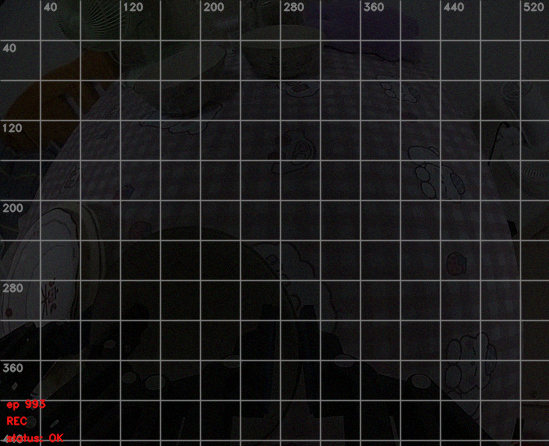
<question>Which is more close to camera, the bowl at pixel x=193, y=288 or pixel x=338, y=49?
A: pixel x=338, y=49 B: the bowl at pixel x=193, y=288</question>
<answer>B</answer>
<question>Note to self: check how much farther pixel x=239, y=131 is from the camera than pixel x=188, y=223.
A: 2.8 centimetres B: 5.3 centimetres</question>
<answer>B</answer>
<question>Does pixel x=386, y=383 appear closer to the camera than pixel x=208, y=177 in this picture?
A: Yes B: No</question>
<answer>A</answer>
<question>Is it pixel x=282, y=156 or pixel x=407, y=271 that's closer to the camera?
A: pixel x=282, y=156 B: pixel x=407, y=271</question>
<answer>B</answer>
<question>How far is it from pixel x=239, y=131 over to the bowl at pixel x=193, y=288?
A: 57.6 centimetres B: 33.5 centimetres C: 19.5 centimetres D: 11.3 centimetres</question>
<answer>C</answer>
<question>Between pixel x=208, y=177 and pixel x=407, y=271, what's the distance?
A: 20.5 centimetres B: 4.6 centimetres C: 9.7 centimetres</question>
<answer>A</answer>
